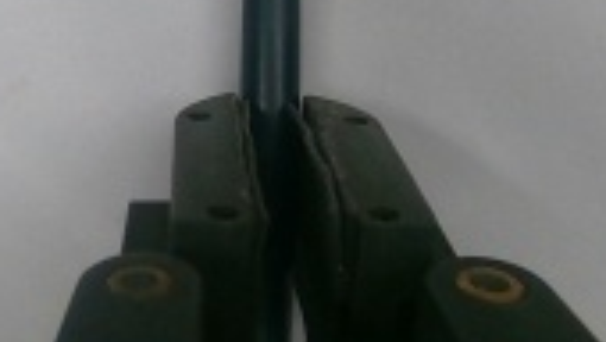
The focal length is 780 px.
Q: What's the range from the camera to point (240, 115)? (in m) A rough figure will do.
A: 0.09
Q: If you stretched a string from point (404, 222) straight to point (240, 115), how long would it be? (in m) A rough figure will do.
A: 0.03
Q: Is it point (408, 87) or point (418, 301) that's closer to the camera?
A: point (418, 301)
